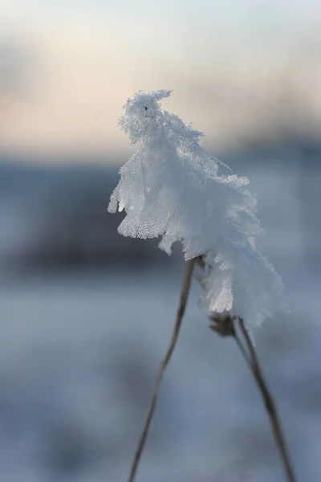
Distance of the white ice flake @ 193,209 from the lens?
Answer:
Close to 13.0 centimeters.
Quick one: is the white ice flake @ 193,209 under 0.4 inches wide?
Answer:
Nope
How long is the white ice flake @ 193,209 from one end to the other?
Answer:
4.2 centimeters or so.
